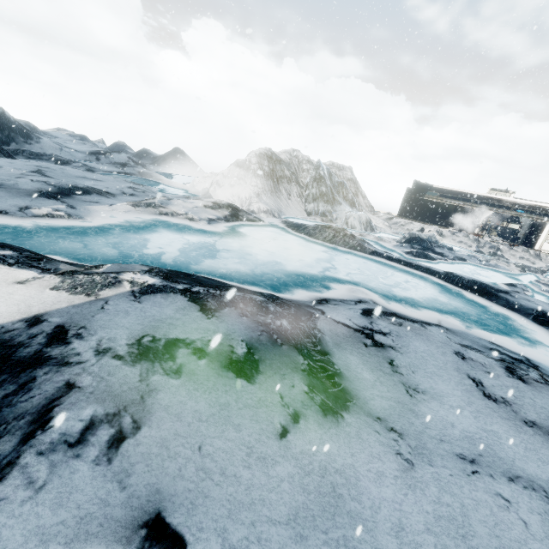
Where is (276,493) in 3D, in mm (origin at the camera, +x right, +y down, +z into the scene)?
(20, 2090, 2617)

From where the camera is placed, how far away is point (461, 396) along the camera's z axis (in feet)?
15.7

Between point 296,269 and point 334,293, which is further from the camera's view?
point 296,269

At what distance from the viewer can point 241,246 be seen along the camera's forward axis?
12562 millimetres

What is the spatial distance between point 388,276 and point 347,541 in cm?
1157

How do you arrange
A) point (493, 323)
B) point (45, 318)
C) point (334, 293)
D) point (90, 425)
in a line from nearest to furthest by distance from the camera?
point (90, 425) < point (45, 318) < point (334, 293) < point (493, 323)

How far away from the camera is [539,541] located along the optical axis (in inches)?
108

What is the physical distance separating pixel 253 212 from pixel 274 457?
18.4 meters

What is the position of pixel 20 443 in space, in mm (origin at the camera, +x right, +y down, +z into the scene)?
(-2264, 1500, 2443)

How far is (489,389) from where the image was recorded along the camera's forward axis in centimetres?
501

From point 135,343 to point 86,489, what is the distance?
1711 mm

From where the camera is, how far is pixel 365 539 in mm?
2439

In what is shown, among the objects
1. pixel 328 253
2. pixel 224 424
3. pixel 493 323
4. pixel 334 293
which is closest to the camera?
pixel 224 424

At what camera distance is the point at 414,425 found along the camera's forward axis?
3.99 m

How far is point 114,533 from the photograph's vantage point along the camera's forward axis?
2029 mm

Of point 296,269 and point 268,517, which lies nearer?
point 268,517

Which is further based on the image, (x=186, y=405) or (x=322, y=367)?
(x=322, y=367)

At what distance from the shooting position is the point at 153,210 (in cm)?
1417

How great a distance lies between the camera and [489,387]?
507 centimetres

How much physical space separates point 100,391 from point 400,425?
12.9ft

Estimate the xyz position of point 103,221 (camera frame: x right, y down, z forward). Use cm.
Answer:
(-700, -216, 1123)

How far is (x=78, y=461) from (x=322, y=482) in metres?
2.30

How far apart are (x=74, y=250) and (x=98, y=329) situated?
636cm
